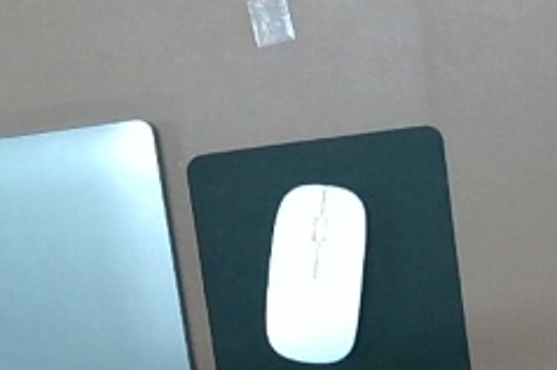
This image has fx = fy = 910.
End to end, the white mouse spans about 11.0 centimeters.
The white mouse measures 5.7 centimeters across.
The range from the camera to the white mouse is 56.7 centimeters.
